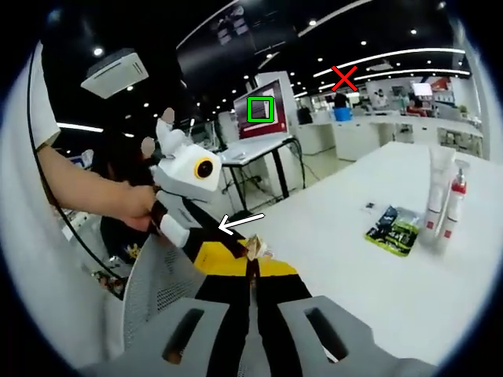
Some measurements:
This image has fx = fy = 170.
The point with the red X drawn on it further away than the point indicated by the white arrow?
Yes
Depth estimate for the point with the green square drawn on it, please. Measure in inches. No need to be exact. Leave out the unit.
26
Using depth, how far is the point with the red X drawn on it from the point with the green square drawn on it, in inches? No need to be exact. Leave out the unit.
227
